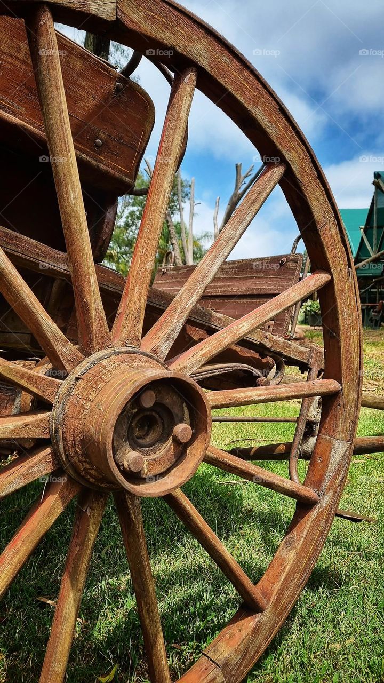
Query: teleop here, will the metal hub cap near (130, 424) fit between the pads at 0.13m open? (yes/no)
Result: no
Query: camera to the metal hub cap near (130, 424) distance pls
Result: 0.841m
